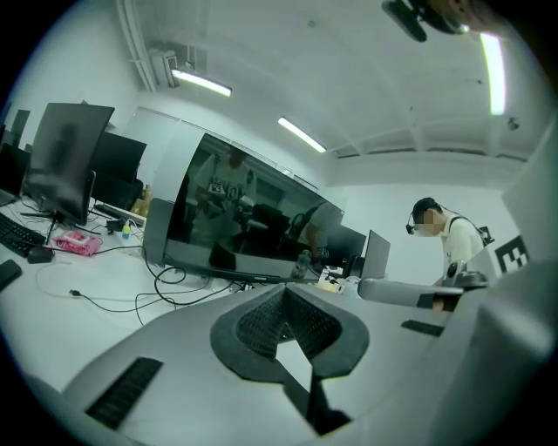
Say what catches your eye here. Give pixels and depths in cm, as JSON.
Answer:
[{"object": "wide monitor", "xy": [234, 221], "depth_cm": 34.8}]

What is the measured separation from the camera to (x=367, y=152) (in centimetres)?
297.8

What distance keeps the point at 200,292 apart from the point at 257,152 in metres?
2.991

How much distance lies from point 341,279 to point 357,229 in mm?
2216

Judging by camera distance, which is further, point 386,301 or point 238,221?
point 238,221

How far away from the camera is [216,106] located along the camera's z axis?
6.935 ft

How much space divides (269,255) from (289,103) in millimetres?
3353

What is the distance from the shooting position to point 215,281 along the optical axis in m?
0.429

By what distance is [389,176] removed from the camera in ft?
7.826

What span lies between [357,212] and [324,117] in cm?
229.6

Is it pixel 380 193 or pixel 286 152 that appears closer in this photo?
pixel 380 193

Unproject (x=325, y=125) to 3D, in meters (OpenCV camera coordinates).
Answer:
(1.065, -2.295, 2.636)

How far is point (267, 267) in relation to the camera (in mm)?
429

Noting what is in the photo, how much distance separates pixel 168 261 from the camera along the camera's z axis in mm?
279

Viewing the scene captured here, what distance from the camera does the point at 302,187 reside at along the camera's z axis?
0.435m

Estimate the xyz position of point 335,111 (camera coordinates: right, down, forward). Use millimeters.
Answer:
(1126, -2288, 2141)

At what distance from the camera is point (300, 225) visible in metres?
0.459

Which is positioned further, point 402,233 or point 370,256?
point 402,233
